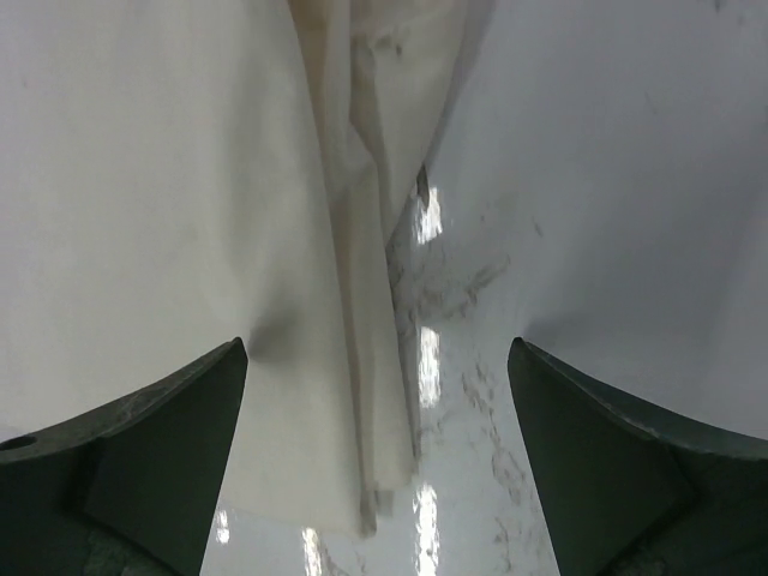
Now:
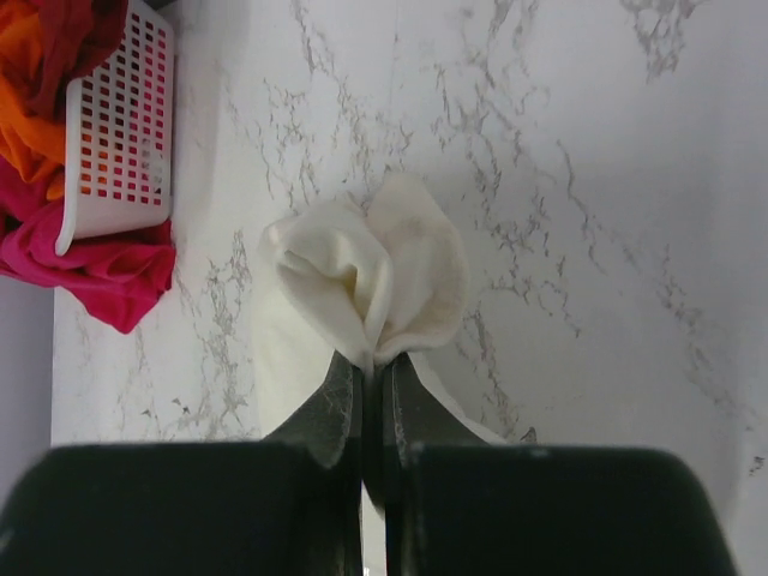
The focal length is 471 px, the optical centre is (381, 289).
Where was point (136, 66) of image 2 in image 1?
out of view
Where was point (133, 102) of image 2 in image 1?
out of view
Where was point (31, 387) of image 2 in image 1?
out of view
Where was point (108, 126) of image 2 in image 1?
out of view
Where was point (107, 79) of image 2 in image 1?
out of view
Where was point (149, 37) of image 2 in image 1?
out of view
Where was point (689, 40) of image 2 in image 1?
out of view
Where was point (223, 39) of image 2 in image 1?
out of view
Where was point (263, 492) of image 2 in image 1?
on the gripper
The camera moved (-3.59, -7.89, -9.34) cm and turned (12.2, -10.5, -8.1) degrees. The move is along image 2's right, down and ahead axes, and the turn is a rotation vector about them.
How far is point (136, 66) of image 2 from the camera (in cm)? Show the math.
Same point in image 1: out of view, so can't triangulate
Estimated depth ≈ 40.9 cm
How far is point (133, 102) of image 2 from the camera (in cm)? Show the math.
Same point in image 1: out of view, so can't triangulate
Estimated depth ≈ 41.0 cm
